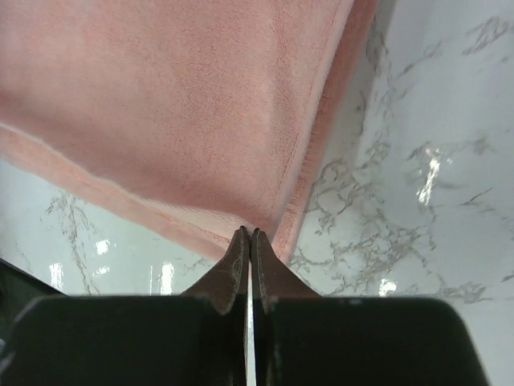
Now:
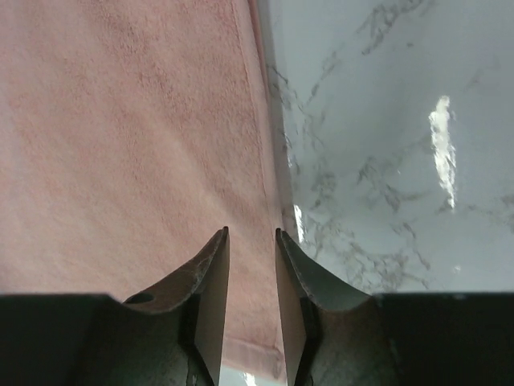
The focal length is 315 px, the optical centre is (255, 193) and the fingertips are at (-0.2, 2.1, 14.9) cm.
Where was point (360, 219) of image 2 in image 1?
[395, 191]
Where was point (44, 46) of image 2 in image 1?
out of view
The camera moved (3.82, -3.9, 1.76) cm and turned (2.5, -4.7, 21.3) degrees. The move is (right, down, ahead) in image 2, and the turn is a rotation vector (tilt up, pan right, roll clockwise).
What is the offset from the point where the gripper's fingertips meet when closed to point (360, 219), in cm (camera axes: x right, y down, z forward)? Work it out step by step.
In image 1: (395, 191)
Lens distortion: small
Corrected for the turn = (395, 191) rotated by (-2.5, 4.7, -21.3) degrees = (418, 147)
Parallax in y = 147 - 219 = -72 px
Pixels from centre = 147 - 193 = -46 px
Depth = (focal length × move down - pixels from centre × move ahead) / parallax = (315 × (-3.9) - (-46) × 1.76) / (-72) = (-1228.5 - (-80.96)) / (-72) = -1147.54 / (-72) = 15.9 cm
Right of the camera = (x - centre x) × depth / focal length = (360 - 255) × 15.9 / 315 = 5.3 cm
Down from the camera = (y - centre y) × depth / focal length = (219 - 193) × 15.9 / 315 = 1.3 cm
Offset = (right, down, depth) - fingertips = (5.3, 1.3, 15.9) - (-0.2, 2.1, 14.9) = (5.5, -0.8, 1.0) cm
Is that point where the fingertips would close? no
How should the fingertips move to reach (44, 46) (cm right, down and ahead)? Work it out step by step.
In image 1: out of view, so can't triangulate
Depth ≈ 19.8 cm
Right of the camera ≈ -13.4 cm
Down from the camera ≈ -9.4 cm
Offset = (right, down, depth) - fingertips = (-13.4, -9.4, 19.8) - (-0.2, 2.1, 14.9) = (-13.2, -11.5, 4.9) cm
Is that point where the fingertips would close? no
